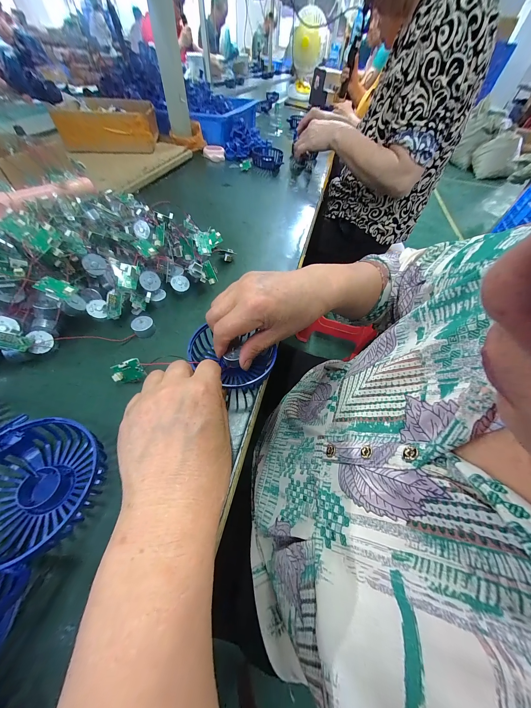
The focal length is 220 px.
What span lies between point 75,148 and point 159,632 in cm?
80.0

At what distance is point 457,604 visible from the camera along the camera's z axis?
0.113 m

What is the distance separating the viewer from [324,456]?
25.1cm

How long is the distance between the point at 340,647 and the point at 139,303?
0.344 meters

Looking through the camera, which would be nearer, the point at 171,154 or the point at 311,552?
the point at 311,552

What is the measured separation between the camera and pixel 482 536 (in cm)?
12.3

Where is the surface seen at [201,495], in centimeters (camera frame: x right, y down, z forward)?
(-3.7, 8.2, 12.9)

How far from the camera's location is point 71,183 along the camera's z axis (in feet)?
1.182

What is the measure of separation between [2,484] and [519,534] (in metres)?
0.326

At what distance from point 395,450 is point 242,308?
17.8 cm

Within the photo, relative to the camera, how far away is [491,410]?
14.0cm

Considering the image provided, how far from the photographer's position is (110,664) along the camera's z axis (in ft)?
0.302

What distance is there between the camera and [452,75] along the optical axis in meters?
0.415

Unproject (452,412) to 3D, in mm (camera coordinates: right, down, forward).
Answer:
(136, 43, 162)

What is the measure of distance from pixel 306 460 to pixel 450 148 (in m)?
0.794

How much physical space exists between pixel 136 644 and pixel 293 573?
0.180 m

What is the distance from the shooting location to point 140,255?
295 mm

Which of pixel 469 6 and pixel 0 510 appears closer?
pixel 0 510

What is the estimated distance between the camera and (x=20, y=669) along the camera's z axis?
0.421ft

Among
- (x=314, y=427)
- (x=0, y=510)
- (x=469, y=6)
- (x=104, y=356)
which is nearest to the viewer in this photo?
(x=0, y=510)

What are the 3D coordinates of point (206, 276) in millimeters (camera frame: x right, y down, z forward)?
(-86, -113, 325)

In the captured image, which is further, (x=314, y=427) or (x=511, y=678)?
(x=314, y=427)

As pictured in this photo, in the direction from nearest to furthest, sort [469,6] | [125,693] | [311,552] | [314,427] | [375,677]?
[125,693]
[375,677]
[311,552]
[314,427]
[469,6]
